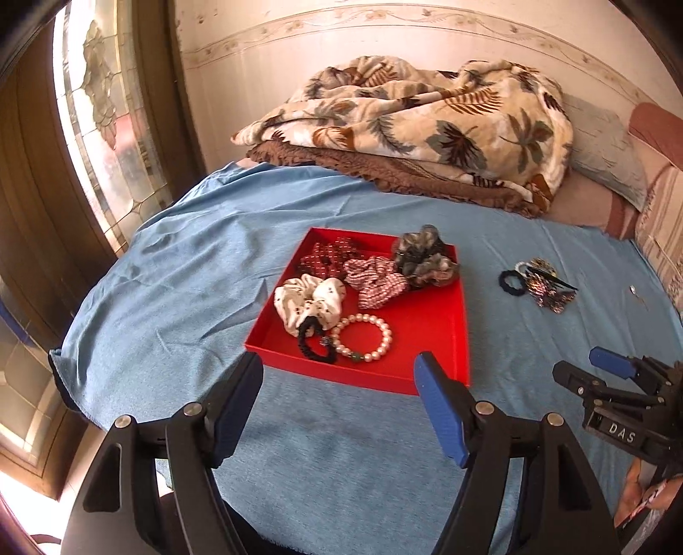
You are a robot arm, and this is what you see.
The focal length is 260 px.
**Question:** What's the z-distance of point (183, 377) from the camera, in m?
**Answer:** Point (183, 377) sits about 0.263 m away.

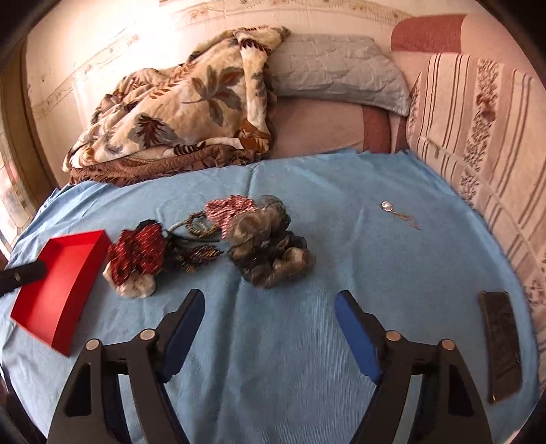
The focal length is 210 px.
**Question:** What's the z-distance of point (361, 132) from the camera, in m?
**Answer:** Point (361, 132) sits about 0.475 m away.

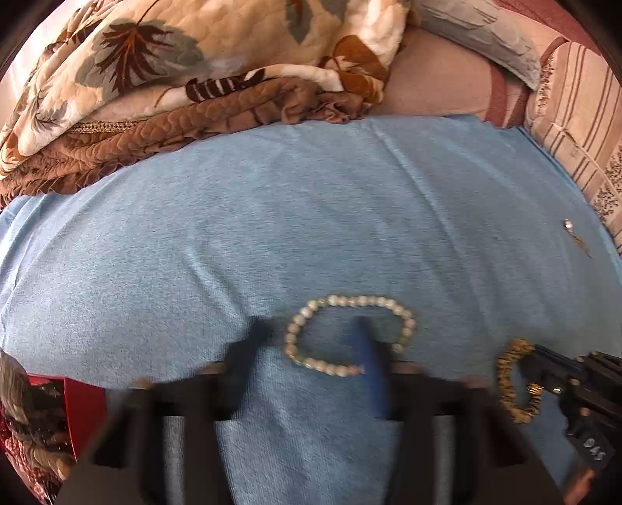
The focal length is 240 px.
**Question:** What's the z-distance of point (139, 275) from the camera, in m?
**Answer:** Point (139, 275) sits about 0.137 m away.

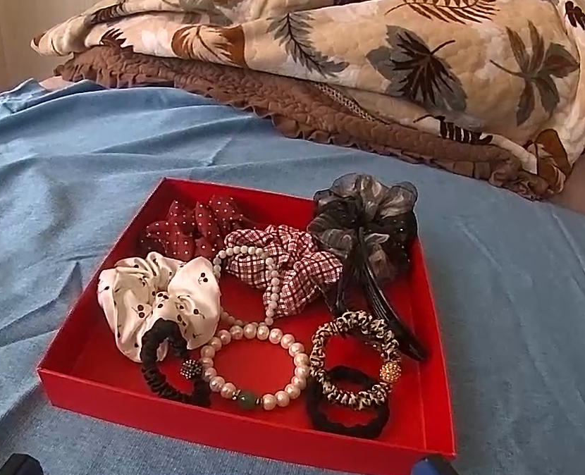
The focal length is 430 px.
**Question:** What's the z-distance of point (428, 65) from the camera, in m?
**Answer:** Point (428, 65) sits about 0.538 m away.

